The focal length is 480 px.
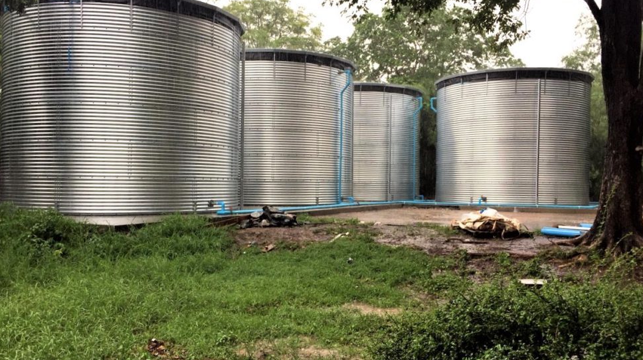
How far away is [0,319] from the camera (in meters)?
4.26

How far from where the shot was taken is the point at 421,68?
2867 cm

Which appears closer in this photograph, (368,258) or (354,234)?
(368,258)

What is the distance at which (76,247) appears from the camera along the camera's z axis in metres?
7.14

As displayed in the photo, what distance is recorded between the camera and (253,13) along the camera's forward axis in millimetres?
32581

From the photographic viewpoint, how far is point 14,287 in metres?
5.50

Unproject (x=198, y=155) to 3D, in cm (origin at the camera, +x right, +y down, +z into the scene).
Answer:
(-248, -50, 970)

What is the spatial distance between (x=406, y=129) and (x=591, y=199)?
9.25m

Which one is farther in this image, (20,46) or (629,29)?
(20,46)

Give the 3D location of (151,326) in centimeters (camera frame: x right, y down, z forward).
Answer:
(-153, 131, 429)

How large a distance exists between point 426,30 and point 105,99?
2328 cm

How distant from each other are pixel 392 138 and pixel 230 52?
1038 centimetres

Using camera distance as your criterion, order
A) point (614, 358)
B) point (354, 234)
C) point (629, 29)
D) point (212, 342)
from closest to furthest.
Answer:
1. point (614, 358)
2. point (212, 342)
3. point (629, 29)
4. point (354, 234)

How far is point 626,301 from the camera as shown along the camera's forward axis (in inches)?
122

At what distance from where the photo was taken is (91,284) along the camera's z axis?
543cm

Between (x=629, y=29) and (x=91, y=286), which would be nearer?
(x=91, y=286)

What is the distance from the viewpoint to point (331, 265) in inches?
262

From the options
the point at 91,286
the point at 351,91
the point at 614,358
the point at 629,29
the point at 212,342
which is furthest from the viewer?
the point at 351,91

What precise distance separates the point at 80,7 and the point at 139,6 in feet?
3.43

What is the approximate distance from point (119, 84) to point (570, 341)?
848cm

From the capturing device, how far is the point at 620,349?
2505mm

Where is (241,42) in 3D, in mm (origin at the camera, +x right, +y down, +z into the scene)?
(-1929, -3305, 11540)

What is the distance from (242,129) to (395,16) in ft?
15.2
